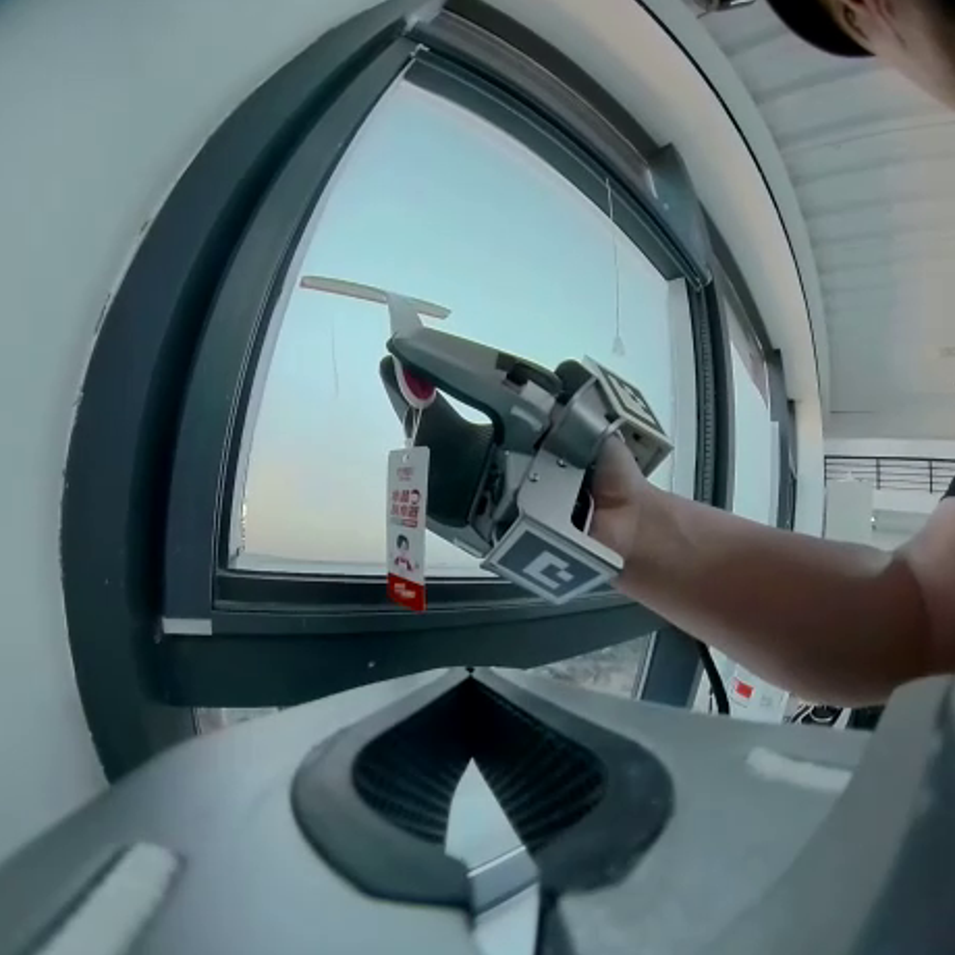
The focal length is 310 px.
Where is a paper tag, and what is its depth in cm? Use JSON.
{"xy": [405, 528], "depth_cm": 18.3}
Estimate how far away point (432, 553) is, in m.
0.323
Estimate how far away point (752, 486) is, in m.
1.082
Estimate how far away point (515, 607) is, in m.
0.299
